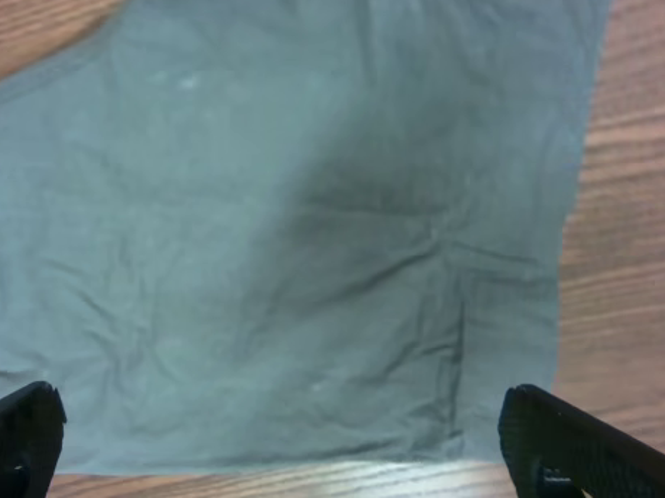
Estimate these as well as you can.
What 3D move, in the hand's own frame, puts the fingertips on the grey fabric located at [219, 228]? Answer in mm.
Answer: 39 left, 44 down and 192 forward
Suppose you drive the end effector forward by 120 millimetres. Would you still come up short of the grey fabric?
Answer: yes
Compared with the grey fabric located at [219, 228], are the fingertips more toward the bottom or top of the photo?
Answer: bottom
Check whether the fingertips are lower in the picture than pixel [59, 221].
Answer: yes
